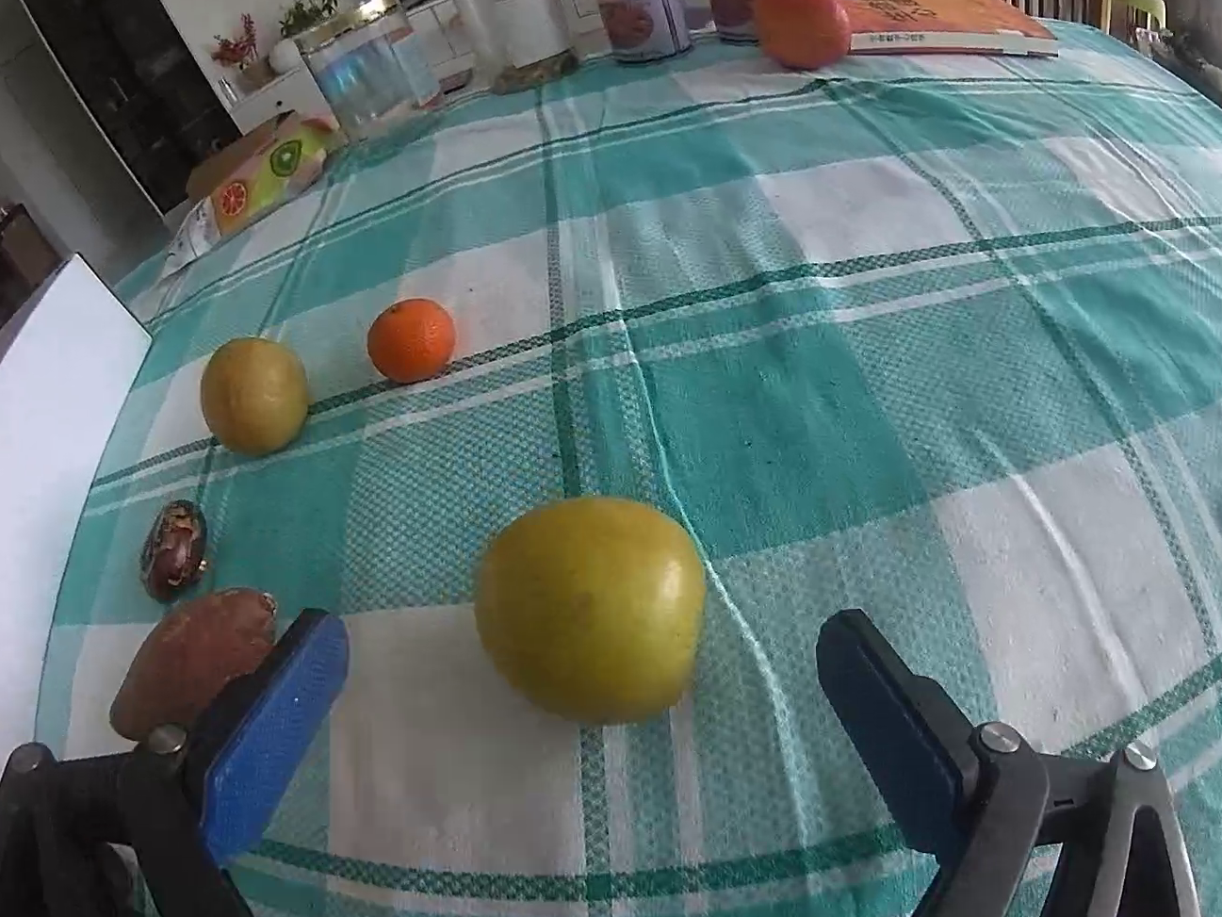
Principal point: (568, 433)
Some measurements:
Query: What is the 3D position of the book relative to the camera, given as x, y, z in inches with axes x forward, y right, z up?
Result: [11.4, 9.8, 12.8]
